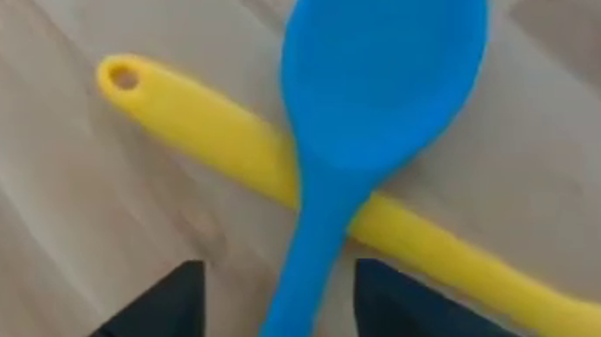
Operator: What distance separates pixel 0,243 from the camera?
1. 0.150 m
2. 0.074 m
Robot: 1
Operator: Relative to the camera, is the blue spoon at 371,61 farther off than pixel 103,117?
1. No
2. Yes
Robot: 1
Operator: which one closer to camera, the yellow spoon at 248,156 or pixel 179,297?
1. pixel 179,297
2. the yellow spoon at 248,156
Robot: 1
